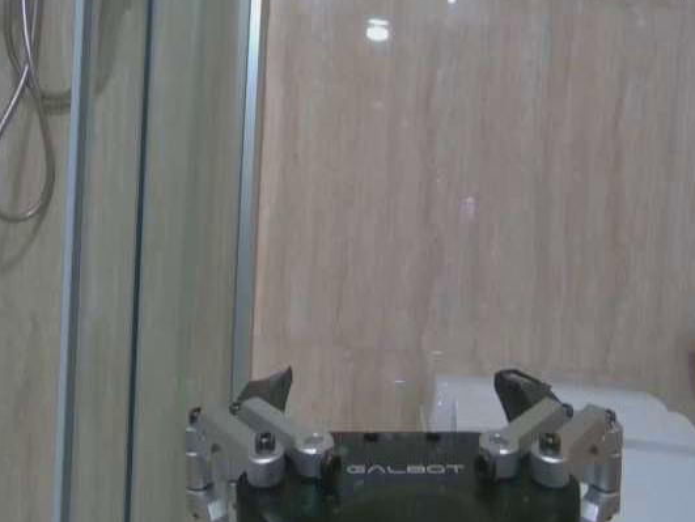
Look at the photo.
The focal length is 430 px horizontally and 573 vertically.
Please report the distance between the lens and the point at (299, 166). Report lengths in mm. ~898 millimeters
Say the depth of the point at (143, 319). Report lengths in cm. ~47.1 centimeters
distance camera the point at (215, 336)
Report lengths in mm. ~790 millimeters
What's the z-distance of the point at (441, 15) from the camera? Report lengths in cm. ~88.6 centimeters
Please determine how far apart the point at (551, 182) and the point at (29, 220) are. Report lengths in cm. ~110.5 centimeters
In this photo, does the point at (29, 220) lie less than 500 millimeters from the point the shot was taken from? No
